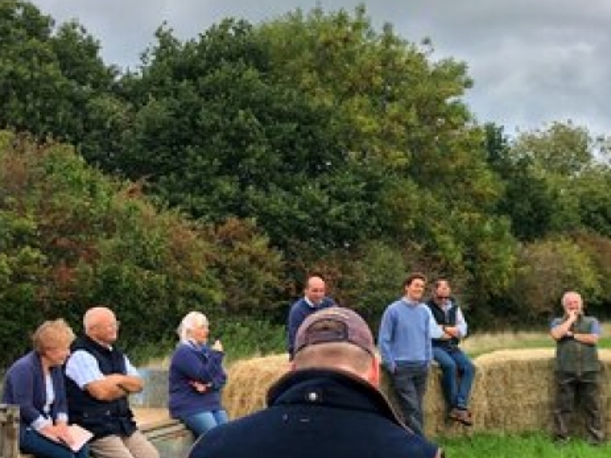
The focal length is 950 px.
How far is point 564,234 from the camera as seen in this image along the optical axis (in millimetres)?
55676

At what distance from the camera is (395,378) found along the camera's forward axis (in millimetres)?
11150

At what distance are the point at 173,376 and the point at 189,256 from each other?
53.5 ft

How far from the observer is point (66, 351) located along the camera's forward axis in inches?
295

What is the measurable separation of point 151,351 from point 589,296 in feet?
116

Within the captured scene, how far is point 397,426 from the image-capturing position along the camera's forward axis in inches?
96.9

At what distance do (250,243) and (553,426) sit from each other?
56.3 feet

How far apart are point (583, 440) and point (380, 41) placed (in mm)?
28490

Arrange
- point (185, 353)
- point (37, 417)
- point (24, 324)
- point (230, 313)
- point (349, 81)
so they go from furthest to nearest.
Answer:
point (349, 81), point (230, 313), point (24, 324), point (185, 353), point (37, 417)

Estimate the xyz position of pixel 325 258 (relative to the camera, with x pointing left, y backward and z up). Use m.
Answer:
(-0.67, -32.00, -0.98)

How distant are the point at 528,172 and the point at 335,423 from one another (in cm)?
5157

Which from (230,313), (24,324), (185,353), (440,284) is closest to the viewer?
(185,353)

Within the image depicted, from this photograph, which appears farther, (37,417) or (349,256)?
(349,256)

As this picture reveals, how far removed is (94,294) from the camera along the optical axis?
2184cm

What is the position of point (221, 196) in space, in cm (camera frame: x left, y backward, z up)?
(264, -3002, 102)

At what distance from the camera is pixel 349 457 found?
236 centimetres

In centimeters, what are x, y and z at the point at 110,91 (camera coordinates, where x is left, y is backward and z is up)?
(727, -3620, 511)

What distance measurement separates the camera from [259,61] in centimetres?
3480

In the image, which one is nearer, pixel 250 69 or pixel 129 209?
pixel 129 209

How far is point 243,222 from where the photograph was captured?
29626 millimetres

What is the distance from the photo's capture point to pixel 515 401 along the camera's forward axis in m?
12.8

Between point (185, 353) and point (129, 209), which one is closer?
point (185, 353)

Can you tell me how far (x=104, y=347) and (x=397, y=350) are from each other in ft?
13.6
